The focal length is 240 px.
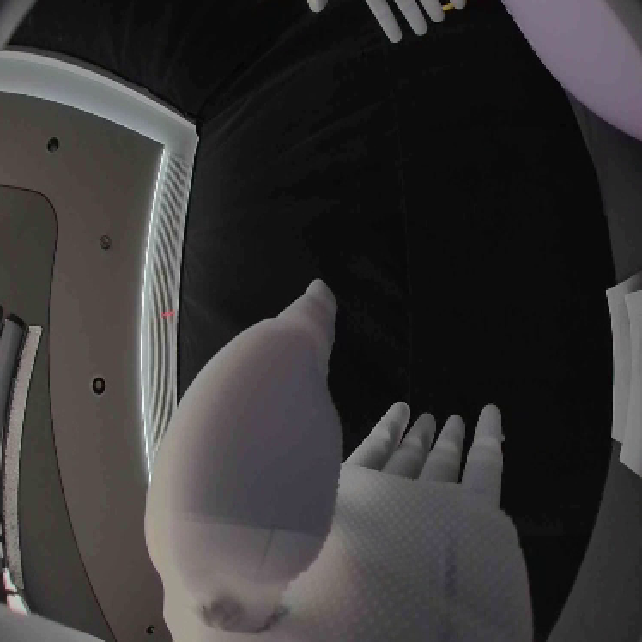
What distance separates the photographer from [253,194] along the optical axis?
92.9 cm

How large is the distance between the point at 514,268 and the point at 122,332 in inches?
63.94

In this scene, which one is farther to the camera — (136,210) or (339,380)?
(136,210)

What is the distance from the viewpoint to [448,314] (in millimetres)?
497

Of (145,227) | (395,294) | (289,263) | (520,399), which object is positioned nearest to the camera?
(520,399)

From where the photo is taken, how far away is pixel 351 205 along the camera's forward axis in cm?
66.2

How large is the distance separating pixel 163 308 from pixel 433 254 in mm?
1356

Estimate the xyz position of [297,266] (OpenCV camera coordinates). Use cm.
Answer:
(-7.6, -14.4, 75.9)

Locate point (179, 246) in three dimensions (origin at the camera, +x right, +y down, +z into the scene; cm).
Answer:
(-86.1, -38.2, 124.9)

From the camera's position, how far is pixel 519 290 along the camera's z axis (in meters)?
0.407

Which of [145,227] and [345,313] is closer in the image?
[345,313]

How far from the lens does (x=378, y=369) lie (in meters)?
0.586

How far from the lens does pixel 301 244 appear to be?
2.477 feet

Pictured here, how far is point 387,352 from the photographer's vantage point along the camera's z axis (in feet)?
1.890

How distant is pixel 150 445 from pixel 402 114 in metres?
1.726

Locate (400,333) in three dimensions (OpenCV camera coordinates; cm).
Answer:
(19.9, 2.3, 55.9)

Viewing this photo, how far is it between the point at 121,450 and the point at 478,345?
64.55 inches

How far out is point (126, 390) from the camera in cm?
99.1

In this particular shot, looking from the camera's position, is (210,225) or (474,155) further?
(210,225)

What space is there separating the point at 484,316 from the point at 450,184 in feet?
0.911

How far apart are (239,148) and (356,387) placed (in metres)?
1.070

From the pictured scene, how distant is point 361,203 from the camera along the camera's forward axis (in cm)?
64.2

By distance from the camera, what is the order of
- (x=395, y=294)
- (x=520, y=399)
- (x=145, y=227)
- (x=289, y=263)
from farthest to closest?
(x=145, y=227) → (x=289, y=263) → (x=395, y=294) → (x=520, y=399)
